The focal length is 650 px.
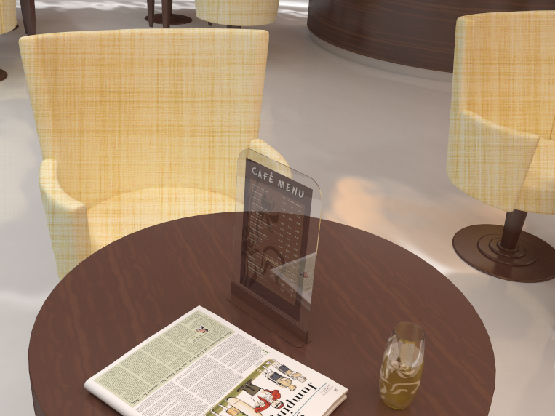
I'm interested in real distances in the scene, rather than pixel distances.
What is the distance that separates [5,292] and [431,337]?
1.73 m

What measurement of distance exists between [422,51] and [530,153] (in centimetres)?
303

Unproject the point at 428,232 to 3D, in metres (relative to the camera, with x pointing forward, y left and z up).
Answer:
(3.01, -0.70, -0.11)

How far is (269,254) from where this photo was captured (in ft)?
3.98

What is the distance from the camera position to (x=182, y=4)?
726cm

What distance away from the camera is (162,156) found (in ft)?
7.15

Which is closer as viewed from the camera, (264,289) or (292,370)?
(292,370)

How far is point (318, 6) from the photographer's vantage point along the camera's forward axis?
5.84 meters

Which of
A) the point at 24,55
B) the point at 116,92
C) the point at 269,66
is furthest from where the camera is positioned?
the point at 269,66

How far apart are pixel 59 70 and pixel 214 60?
0.48 m

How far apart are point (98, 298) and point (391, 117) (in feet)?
11.1

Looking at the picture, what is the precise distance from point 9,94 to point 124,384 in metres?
3.70

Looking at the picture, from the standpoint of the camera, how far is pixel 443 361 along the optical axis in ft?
3.94

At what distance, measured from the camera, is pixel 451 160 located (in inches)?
104

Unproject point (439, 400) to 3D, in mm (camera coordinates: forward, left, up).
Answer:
(1110, -277, -328)

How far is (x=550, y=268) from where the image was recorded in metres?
2.78

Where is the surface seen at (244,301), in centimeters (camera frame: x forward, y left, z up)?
(131, 7, -19)

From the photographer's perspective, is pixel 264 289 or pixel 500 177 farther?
pixel 500 177

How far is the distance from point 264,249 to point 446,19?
14.1ft

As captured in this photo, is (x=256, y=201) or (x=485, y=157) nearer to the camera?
(x=256, y=201)

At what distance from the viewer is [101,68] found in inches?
77.7

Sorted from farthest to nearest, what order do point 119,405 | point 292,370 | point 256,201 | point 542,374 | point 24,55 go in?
point 542,374, point 24,55, point 256,201, point 292,370, point 119,405

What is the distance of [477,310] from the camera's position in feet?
8.17
